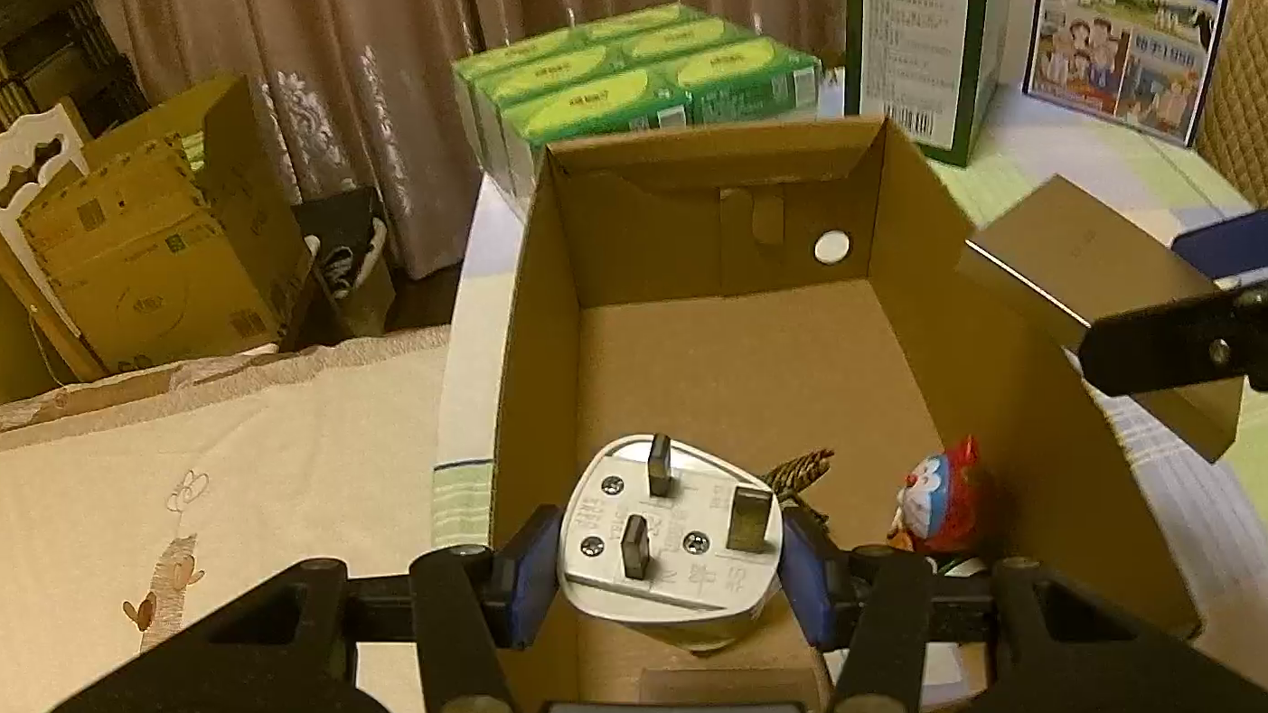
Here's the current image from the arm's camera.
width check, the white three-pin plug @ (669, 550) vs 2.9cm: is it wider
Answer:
yes
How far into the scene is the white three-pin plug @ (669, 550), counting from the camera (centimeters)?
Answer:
I'd say 14.0cm.
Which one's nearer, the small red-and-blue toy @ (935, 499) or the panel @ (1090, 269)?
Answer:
Going with the panel.
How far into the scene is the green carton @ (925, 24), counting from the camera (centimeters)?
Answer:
Somewhere near 50.0cm.
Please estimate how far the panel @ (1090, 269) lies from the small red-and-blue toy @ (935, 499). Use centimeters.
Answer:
14.0cm
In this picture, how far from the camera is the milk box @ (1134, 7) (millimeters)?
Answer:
540mm, roughly.
